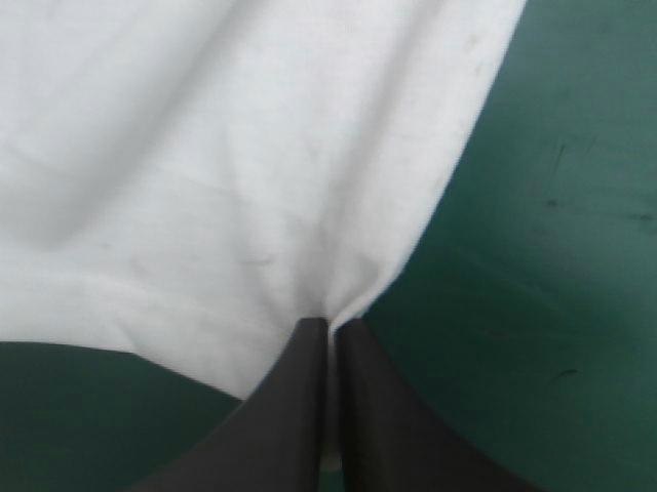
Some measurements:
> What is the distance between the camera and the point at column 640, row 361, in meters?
0.123
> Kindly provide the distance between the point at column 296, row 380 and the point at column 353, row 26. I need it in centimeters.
8.1
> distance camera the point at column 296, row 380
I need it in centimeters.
8.9
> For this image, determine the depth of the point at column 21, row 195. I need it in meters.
0.143
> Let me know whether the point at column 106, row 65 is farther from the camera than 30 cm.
no
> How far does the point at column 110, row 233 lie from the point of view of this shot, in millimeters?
141
